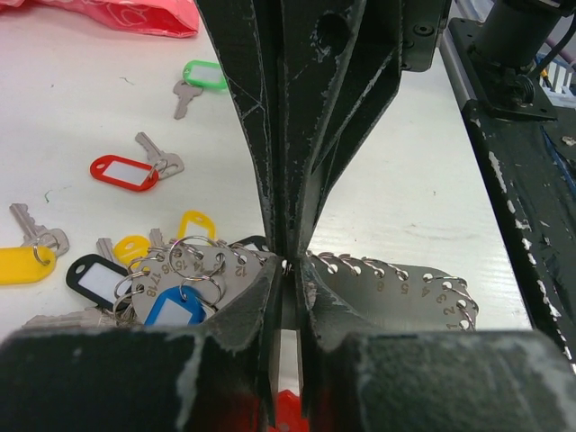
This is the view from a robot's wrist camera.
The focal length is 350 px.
Q: If the image were rotated 90 degrees clockwise, would the green-tagged key located at (202, 74) be above or below the yellow tag located at (21, 267)?
A: below
Q: Looking at this photo, which side of the blue-tagged key located at (171, 310) holds the yellow tag located at (21, 267), left or right?
A: left
Q: If one arm comes in from the left edge of the photo and another from the right, which arm is nearer to the red-tagged key located at (135, 175), left or right?
A: left
Q: A horizontal line sweeps up the photo from the bottom edge. Which of the blue-tagged key located at (171, 310) or the red-tagged key located at (135, 175) does it touch first?
A: the blue-tagged key
